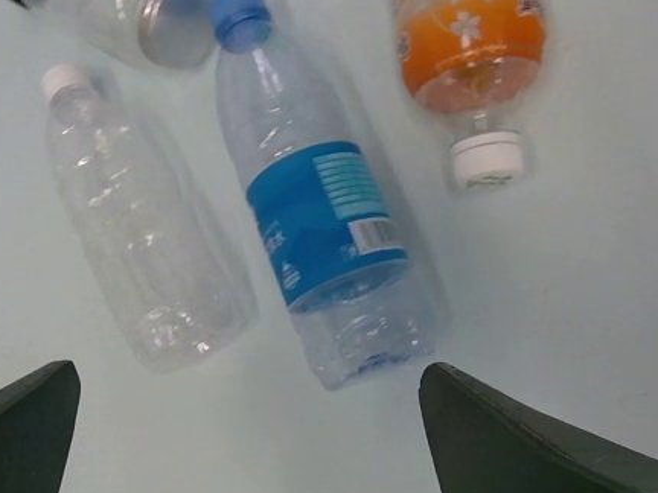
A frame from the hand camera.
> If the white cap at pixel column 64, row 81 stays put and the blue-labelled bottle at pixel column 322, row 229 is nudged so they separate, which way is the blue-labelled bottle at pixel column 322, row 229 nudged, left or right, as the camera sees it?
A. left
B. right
B.
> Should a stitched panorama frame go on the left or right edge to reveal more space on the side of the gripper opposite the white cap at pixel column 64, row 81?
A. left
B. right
B.
